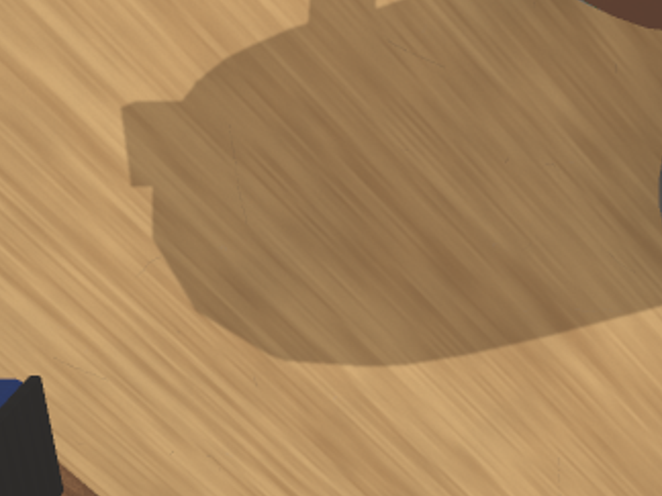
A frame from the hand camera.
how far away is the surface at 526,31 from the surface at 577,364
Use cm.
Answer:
12.3
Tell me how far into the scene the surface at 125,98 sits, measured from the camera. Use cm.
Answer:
31.7
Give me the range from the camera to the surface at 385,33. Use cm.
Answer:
29.6
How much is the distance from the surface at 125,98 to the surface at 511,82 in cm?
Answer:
13.2
